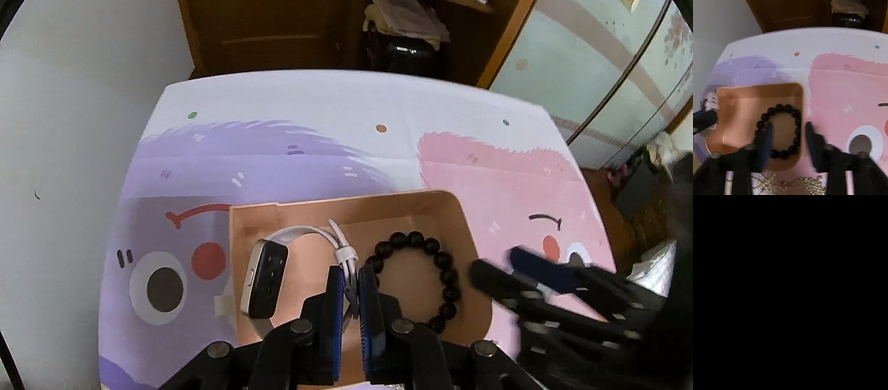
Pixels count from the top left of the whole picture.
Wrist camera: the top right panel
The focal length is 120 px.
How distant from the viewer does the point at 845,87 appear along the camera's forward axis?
194 millimetres

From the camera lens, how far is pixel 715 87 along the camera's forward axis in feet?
0.94

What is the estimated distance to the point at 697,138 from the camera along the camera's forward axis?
227mm

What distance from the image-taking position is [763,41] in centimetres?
31.6

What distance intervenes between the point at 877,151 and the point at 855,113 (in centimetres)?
7.5

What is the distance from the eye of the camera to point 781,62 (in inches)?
10.12

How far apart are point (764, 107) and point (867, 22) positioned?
40.82 inches

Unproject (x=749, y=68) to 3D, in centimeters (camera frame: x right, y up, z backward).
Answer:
(-10.3, 7.4, -27.8)

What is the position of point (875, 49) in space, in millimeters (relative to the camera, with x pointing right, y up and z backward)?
(207, 113, -211)

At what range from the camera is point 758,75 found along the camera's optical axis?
10.13 inches

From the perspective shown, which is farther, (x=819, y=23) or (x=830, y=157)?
(x=819, y=23)

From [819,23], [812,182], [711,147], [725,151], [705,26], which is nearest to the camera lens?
[812,182]

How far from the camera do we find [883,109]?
0.16 meters

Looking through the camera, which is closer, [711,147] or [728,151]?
[711,147]

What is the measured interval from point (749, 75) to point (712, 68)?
73.5cm

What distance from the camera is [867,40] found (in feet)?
0.74

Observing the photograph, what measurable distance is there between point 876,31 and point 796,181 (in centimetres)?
94.7
